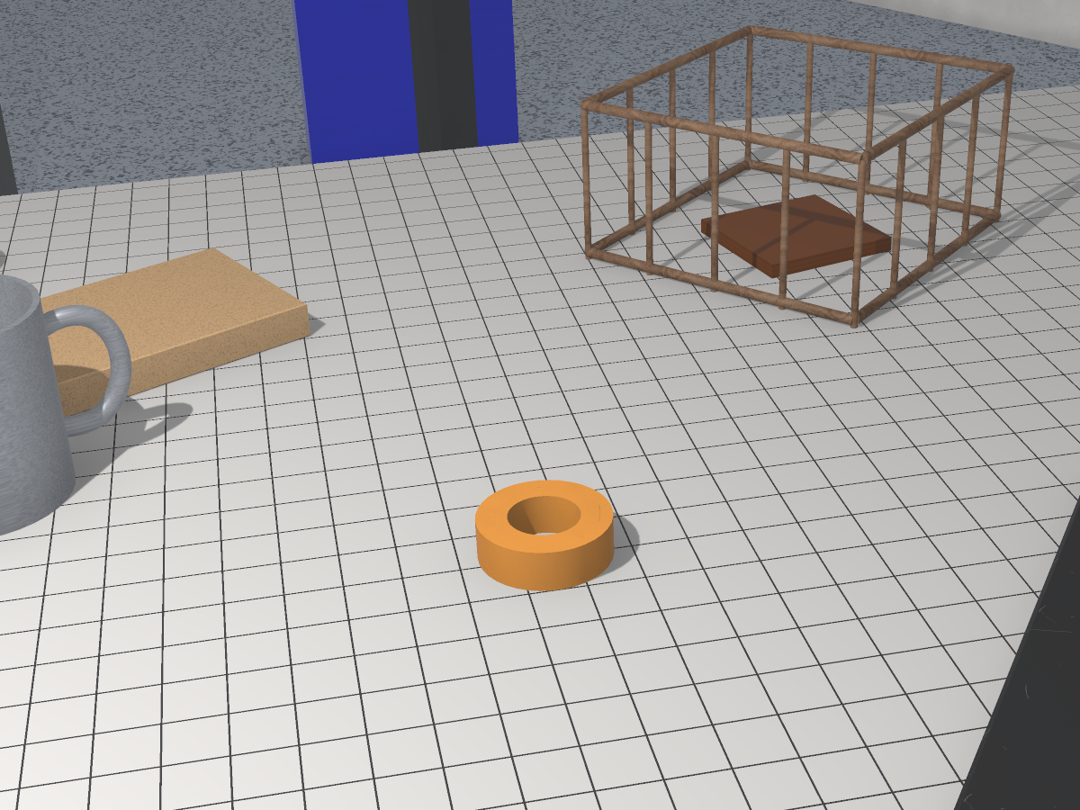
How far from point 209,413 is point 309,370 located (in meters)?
0.065

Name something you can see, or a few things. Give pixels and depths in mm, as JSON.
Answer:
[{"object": "mug", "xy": [37, 402], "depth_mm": 750}, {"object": "box", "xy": [172, 324], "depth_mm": 904}]

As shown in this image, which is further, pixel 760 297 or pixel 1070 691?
pixel 760 297

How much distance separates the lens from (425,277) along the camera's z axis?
3.271 ft

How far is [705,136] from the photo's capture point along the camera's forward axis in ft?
3.948

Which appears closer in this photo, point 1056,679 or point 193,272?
point 1056,679

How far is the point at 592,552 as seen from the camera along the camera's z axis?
2.294 feet

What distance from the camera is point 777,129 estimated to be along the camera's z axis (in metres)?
1.211

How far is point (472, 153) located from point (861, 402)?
0.451 metres

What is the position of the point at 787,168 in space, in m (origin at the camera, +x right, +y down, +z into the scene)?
(0.134, -0.127, 0.897)

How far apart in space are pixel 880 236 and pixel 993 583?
358 millimetres

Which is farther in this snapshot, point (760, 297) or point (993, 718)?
point (760, 297)

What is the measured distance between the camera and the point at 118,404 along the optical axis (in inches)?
31.54

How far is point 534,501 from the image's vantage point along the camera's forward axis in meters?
0.731

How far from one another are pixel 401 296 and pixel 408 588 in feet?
0.999

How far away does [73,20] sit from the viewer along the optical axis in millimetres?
4039

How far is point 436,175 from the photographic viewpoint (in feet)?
3.783

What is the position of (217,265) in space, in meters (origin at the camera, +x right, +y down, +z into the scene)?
(-0.189, -0.082, 0.975)
